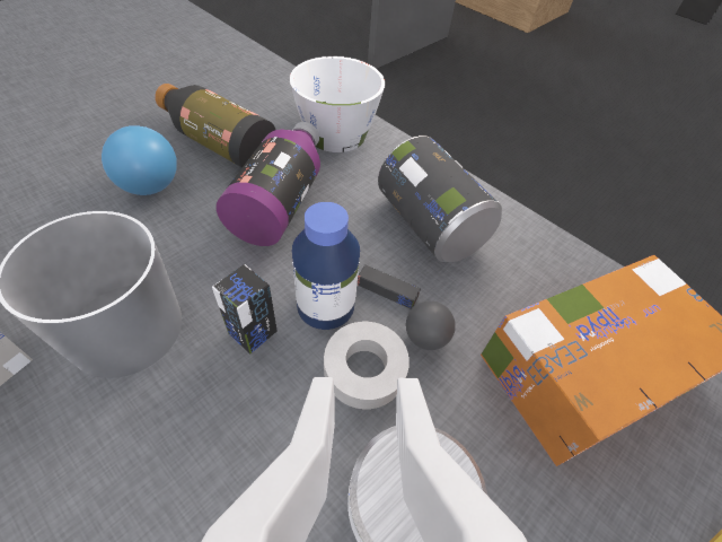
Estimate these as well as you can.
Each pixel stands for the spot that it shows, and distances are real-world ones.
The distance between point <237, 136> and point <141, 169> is 9.7 centimetres.
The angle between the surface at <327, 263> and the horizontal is 60°.
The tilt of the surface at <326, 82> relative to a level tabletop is 77°.
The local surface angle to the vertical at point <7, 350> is 0°.
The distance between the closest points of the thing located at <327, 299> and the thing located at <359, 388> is 1.1 centimetres.
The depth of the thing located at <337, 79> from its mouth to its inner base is 6.4 centimetres.
